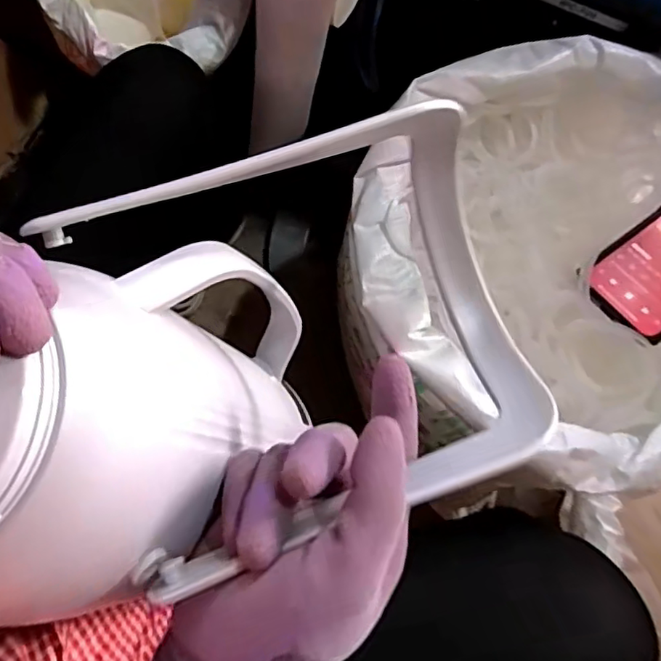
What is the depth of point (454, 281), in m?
0.216
